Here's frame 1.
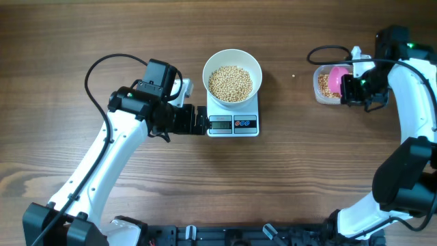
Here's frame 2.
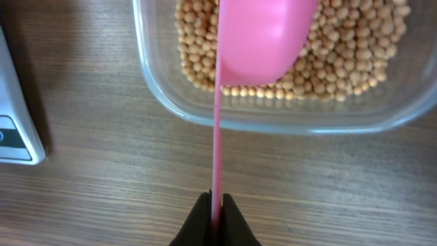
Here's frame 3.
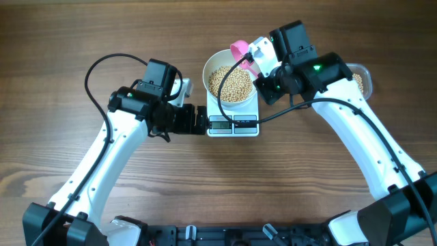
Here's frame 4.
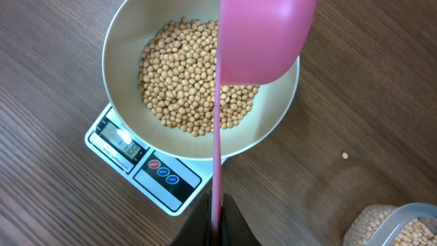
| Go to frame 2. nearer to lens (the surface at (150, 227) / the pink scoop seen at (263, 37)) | the pink scoop seen at (263, 37) |
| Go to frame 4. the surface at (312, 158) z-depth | 28.7 cm |
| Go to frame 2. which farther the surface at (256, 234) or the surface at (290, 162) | the surface at (256, 234) |
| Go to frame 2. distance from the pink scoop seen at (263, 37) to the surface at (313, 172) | 15.3 cm |
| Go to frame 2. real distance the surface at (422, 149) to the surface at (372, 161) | 3.9 cm |
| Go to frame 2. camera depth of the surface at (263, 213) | 23.5 cm |
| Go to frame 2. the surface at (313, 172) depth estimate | 21.1 cm |
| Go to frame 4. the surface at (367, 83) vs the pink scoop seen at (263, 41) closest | the pink scoop seen at (263, 41) |
